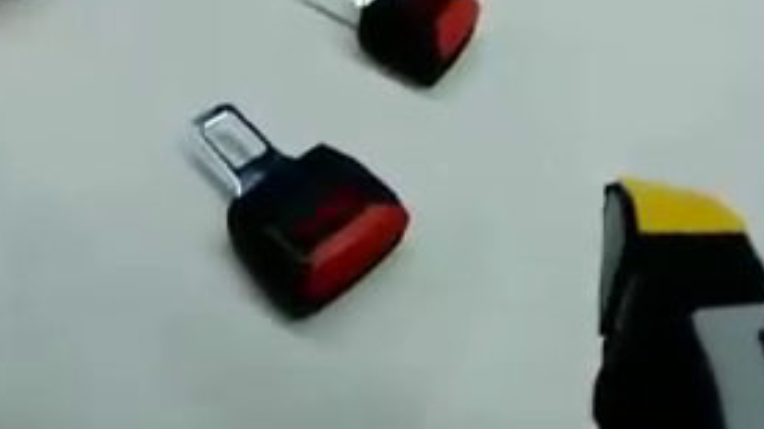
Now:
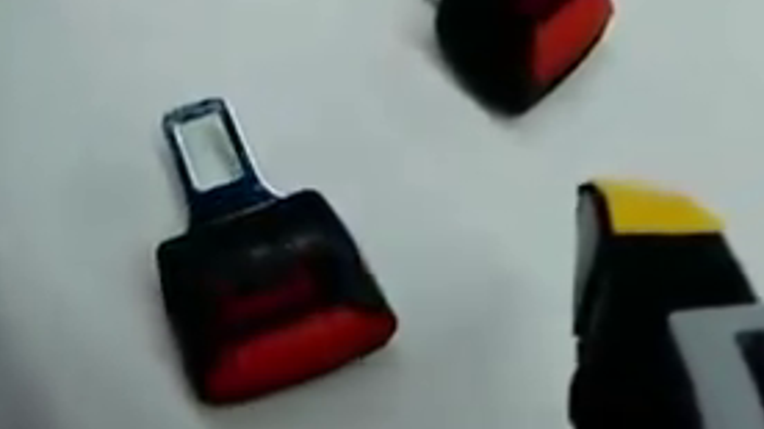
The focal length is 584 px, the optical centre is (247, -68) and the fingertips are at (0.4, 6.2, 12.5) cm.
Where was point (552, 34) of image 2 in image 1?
[444, 29]
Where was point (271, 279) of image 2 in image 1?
[323, 200]
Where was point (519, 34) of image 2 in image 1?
[424, 32]
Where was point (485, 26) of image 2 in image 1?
[395, 30]
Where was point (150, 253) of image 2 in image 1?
[219, 216]
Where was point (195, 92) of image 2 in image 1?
[207, 103]
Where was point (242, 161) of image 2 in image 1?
[261, 140]
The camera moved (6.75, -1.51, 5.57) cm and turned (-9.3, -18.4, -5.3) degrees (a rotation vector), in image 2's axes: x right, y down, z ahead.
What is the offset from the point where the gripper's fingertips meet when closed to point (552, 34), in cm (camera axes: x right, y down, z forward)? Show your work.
Same point in image 1: (444, 29)
Lens distortion: too large to triangulate
Depth: about 15.3 cm
Right of the camera: about 8.9 cm
Down from the camera: about 3.0 cm
Offset = (right, down, depth) - fingertips = (8.9, 3.0, 15.3) - (0.4, 6.2, 12.5) = (8.5, -3.2, 2.8) cm
Would closing now pinch that exact spot? no
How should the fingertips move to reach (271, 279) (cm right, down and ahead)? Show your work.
Same point in image 1: (323, 200)
Lens distortion: significant, but it mostly cancels in the depth
Corrected for the turn = (323, 200) rotated by (9.3, 18.4, 5.3) degrees = (495, 125)
Disparity in x = 495 - 271 = 224 px
Pixels from centre = 495 - 247 = 248 px
Depth = (focal length * move right - pixels from centre * move ahead) / disparity = (584 * 6.75 - 248 * 5.57) / 224 = (3942 - 1381.36) / 224 = 2560.64 / 224 = 11.4 cm
Right of the camera: about 0.5 cm
Down from the camera: about 7.8 cm
Offset = (right, down, depth) - fingertips = (0.5, 7.8, 11.4) - (0.4, 6.2, 12.5) = (0.1, 1.6, -1.1) cm
Would closing now pinch that exact spot? maybe
